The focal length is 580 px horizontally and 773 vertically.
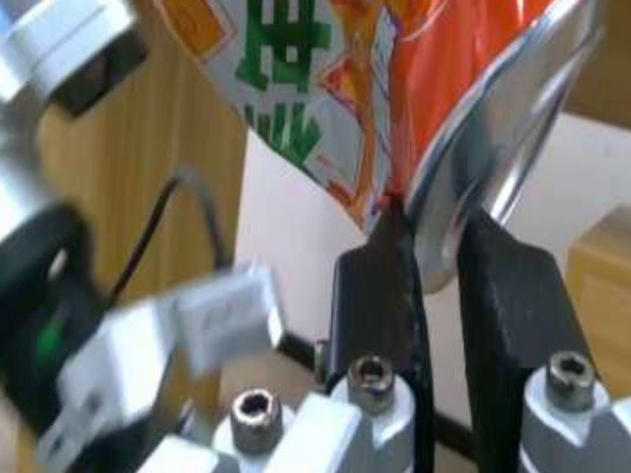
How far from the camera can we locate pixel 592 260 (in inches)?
16.88

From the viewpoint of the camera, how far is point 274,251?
4.642 ft

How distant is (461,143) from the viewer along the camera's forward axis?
126 millimetres

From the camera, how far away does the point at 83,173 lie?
852 mm

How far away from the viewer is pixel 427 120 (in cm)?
12.9

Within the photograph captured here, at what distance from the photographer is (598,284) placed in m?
0.429
